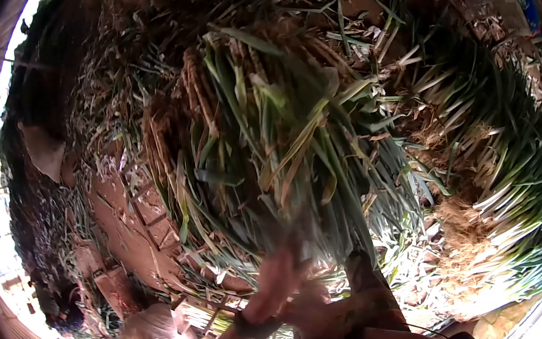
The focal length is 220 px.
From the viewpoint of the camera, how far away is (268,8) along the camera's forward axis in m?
1.078

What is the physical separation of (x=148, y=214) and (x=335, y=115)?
1.497m

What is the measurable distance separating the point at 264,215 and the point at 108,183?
1617 millimetres

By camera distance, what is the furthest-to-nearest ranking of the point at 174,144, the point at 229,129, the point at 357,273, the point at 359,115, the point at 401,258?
the point at 401,258 → the point at 174,144 → the point at 229,129 → the point at 359,115 → the point at 357,273

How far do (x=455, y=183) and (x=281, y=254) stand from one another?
39.14 inches

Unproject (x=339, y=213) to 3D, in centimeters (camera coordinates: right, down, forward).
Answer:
(20.5, 13.5, 61.6)

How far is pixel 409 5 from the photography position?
902mm

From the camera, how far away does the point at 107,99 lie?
1345 mm

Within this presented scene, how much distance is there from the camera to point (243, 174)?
740mm

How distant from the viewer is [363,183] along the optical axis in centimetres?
64.7

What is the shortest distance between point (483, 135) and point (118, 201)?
254.0 cm

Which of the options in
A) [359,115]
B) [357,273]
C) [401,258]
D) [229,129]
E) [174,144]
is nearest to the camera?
[357,273]

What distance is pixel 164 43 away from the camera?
117.8 cm

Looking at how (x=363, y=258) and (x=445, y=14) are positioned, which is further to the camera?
(x=445, y=14)

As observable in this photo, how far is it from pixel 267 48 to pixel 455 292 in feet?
5.729

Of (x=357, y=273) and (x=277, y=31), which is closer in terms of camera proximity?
(x=357, y=273)

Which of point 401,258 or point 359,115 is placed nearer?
point 359,115

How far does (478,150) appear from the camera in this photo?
2.291ft

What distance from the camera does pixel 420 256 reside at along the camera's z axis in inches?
41.10

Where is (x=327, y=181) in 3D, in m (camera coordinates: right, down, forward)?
(0.161, 0.035, 0.603)

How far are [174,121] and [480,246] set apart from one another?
166.1 centimetres

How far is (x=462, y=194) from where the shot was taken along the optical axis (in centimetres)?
74.8

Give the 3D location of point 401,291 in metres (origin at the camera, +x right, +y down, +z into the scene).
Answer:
(0.860, 0.836, 1.080)
